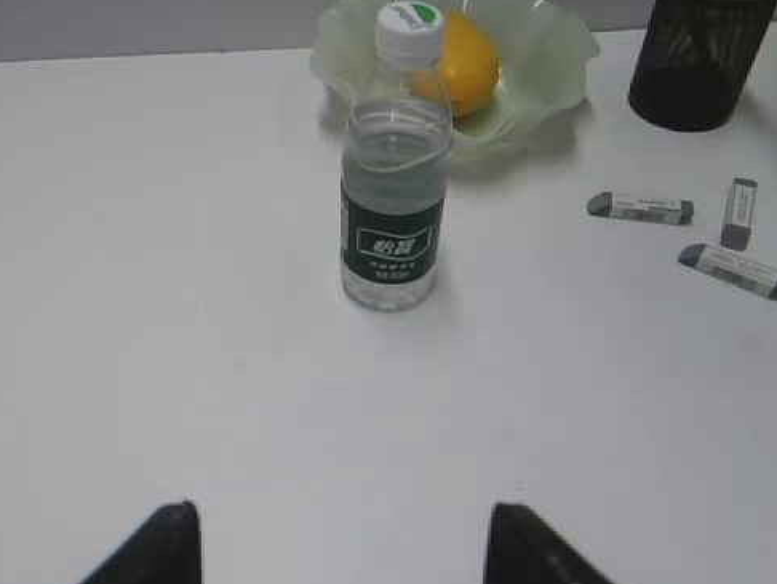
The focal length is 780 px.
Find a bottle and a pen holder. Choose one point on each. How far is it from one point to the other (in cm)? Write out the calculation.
Bottle: at (394, 200), depth ~ 41.6 cm
Pen holder: at (699, 58), depth ~ 56.0 cm
Gap across the image ~ 26.1 cm
Depth gap = 56.0 - 41.6 = 14.4 cm
Total distance = sqrt(gap across the image**2 + depth gap**2) = sqrt(26.1**2 + 14.4**2) = 29.8 cm
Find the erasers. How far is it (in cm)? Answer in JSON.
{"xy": [640, 208], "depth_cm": 52.5}
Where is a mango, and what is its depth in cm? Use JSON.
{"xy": [467, 61], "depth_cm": 56.9}
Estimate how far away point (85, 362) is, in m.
0.458
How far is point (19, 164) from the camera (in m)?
0.591
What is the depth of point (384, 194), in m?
0.415
